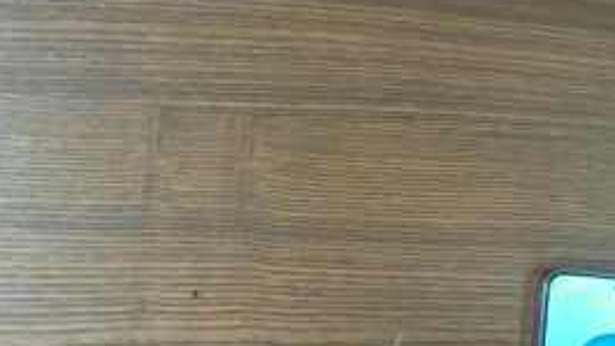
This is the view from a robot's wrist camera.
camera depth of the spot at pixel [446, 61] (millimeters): 328
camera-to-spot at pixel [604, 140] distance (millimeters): 334
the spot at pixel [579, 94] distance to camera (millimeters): 335
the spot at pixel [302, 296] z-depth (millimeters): 312
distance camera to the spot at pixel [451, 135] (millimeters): 325
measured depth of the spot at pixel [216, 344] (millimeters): 306
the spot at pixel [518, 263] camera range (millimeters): 324
